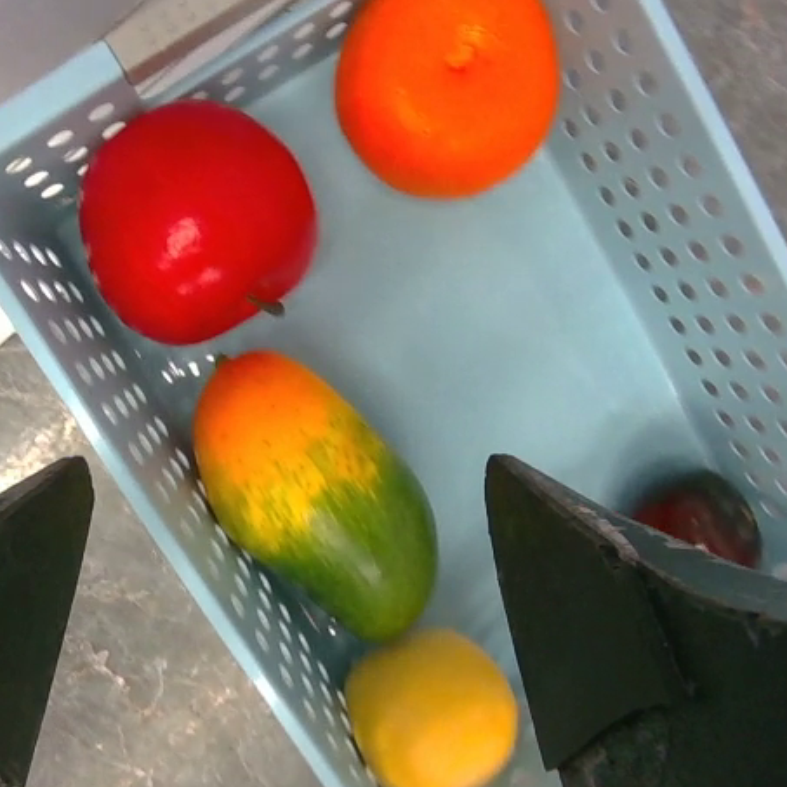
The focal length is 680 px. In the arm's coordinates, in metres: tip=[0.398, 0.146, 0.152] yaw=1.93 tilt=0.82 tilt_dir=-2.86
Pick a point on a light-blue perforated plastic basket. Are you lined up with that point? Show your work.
Light-blue perforated plastic basket: at (603, 320)
Where the gripper would land if it went straight down: (268, 429)
Offset right in the picture ~ 0.143 m
Offset up in the picture ~ 0.037 m
Picture right, in the arm's axes = (cos(yaw), sin(yaw)) = (cos(1.93), sin(1.93)) = (-0.352, 0.936)
Picture up, in the arm's axes = (-sin(yaw), cos(yaw)) = (-0.936, -0.352)
Move = offset right * picture right + offset up * picture up = 0.143 * (-0.352, 0.936) + 0.037 * (-0.936, -0.352) = (-0.085, 0.121) m
New position = tip + move = (0.398, 0.146) + (-0.085, 0.121) = (0.313, 0.267) m
Length of the move = sqrt((-0.085)**2 + 0.121**2) = 0.148 m
Lined up (within 0.02 m)? 0.148 >= 0.02, so no
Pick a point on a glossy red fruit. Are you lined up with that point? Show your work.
Glossy red fruit: at (198, 207)
Where the gripper would land if it went straight down: (268, 429)
Offset right in the picture ~ -0.021 m
Offset up in the picture ~ 0.068 m
Picture right, in the arm's axes = (cos(yaw), sin(yaw)) = (cos(1.93), sin(1.93)) = (-0.352, 0.936)
Picture up, in the arm's axes = (-sin(yaw), cos(yaw)) = (-0.936, -0.352)
Move = offset right * picture right + offset up * picture up = -0.021 * (-0.352, 0.936) + 0.068 * (-0.936, -0.352) = (-0.056, -0.044) m
New position = tip + move = (0.398, 0.146) + (-0.056, -0.044) = (0.342, 0.102) m
Length of the move = sqrt((-0.056)**2 + (-0.044)**2) = 0.071 m
Lined up (within 0.02 m)? 0.071 >= 0.02, so no
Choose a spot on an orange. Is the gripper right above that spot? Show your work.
Orange: at (449, 63)
Where the gripper would land if it went straight down: (268, 429)
Offset right in the picture ~ 0.057 m
Offset up in the picture ~ 0.115 m
Picture right, in the arm's axes = (cos(yaw), sin(yaw)) = (cos(1.93), sin(1.93)) = (-0.352, 0.936)
Picture up, in the arm's axes = (-sin(yaw), cos(yaw)) = (-0.936, -0.352)
Move = offset right * picture right + offset up * picture up = 0.057 * (-0.352, 0.936) + 0.115 * (-0.936, -0.352) = (-0.128, 0.013) m
New position = tip + move = (0.398, 0.146) + (-0.128, 0.013) = (0.270, 0.159) m
Length of the move = sqrt((-0.128)**2 + 0.013**2) = 0.129 m
Lined up (within 0.02 m)? 0.129 >= 0.02, so no
